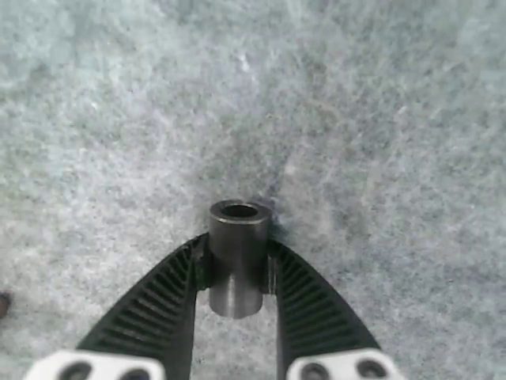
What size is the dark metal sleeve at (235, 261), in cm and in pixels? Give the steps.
Real size ≈ 3.7 cm
Edge pixels: (230, 315), (241, 202)
Size in the image = √((241 - 230)² + (315 - 202)²) = 114 px
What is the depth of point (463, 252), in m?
0.124
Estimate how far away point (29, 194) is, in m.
0.124
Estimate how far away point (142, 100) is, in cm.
11.2
